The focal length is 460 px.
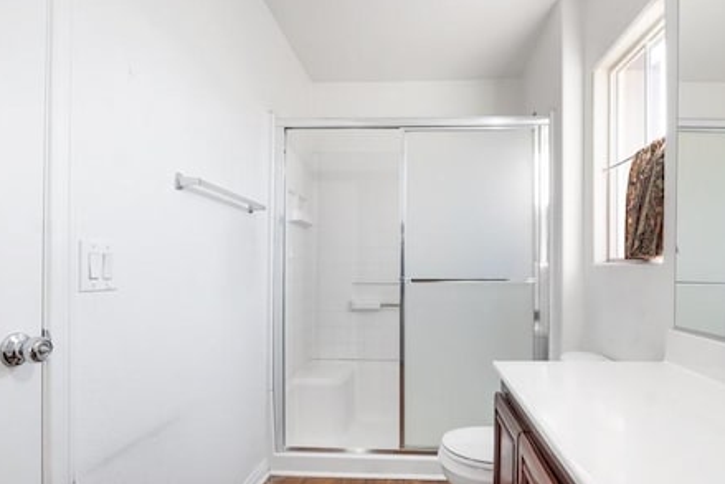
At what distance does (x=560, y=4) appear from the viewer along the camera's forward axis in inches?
89.6

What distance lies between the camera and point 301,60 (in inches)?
127

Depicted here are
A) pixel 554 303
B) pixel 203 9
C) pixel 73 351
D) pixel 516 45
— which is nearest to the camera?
pixel 73 351

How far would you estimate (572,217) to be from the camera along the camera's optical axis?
2180 millimetres

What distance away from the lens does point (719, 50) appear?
117 centimetres

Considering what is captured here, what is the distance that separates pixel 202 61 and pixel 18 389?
1.27 metres

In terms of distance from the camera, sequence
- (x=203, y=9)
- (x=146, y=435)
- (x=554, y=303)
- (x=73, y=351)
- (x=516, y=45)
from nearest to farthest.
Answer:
(x=73, y=351)
(x=146, y=435)
(x=203, y=9)
(x=554, y=303)
(x=516, y=45)

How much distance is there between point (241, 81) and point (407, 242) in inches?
44.7

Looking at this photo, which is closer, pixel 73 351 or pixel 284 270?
pixel 73 351

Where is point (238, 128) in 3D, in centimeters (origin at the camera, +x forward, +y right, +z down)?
(216, -55, -51)

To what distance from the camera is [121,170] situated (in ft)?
4.40

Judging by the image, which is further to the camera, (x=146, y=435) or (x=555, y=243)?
(x=555, y=243)

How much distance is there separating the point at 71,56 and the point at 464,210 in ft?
6.08

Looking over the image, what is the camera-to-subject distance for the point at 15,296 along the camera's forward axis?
102 cm

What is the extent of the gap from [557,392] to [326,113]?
2.96 meters

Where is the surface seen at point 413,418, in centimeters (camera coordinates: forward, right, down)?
(249, 30, 100)

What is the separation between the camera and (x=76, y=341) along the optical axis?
3.82ft

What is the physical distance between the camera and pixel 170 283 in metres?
1.56

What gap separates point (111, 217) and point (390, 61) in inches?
93.9

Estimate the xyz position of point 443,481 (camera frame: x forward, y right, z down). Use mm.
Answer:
(2328, 438, 1280)

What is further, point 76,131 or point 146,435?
point 146,435

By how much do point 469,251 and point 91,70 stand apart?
1846mm

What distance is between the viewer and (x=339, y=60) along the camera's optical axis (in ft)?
10.5
